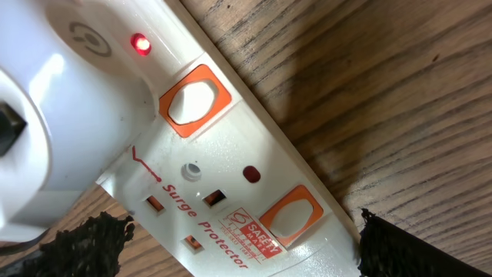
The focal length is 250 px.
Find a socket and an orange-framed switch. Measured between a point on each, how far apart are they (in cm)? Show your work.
Socket: pixel (231, 165), depth ≈ 8.6 cm
Orange-framed switch: pixel (194, 101), depth ≈ 8.0 cm
Gap across the image ≈ 2.4 cm
Depth gap = 8.6 - 8.0 = 0.6 cm
Straight-line distance = sqrt(gap across the image^2 + depth gap^2) = sqrt(2.4^2 + 0.6^2) = 2.5 cm
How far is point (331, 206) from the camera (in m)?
0.10
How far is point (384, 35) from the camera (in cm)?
8.7
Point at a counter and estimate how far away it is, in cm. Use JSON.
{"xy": [400, 85], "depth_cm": 9.2}
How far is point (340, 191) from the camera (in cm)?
11.1
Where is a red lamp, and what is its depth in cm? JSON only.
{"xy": [140, 43], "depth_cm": 7.5}
